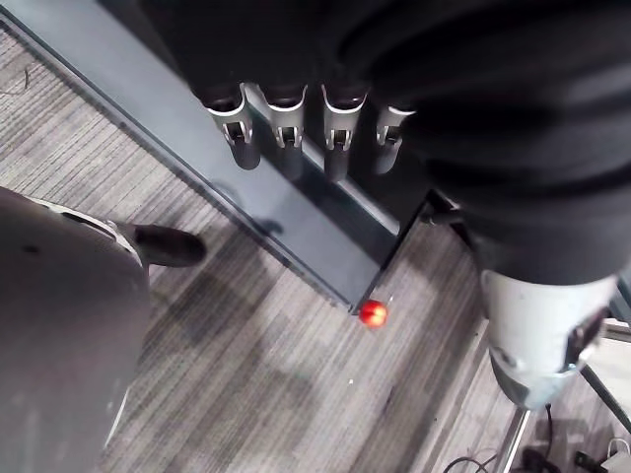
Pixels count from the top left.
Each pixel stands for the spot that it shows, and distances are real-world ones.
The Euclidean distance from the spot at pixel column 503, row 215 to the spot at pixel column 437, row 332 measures 31 in.
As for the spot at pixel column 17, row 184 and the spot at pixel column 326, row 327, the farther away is the spot at pixel column 326, row 327.
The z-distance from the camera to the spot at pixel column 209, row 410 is 22 in.
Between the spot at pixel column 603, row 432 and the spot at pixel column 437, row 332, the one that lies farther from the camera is the spot at pixel column 603, row 432.
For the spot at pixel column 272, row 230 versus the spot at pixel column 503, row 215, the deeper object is the spot at pixel column 272, row 230.
